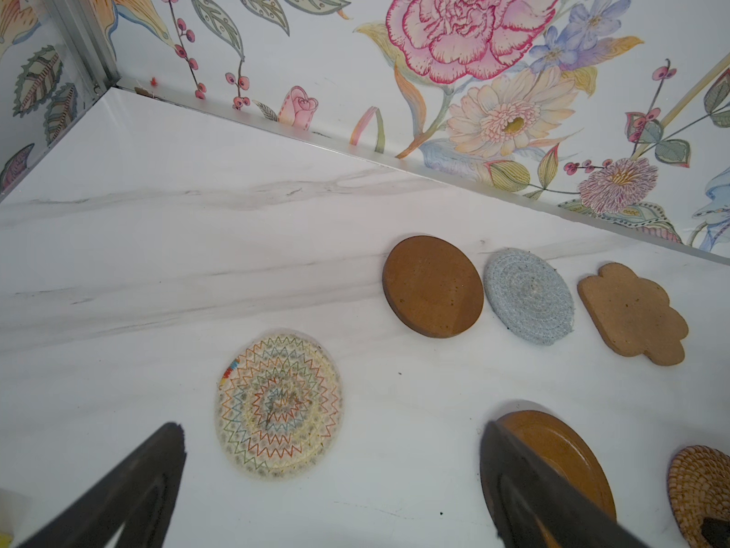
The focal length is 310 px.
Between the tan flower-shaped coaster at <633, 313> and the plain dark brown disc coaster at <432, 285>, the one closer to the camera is the plain dark brown disc coaster.
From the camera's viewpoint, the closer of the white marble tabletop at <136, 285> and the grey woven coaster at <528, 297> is the white marble tabletop.
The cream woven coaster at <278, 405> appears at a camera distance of 0.247 m.
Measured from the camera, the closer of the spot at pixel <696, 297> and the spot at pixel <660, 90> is the spot at pixel <660, 90>.
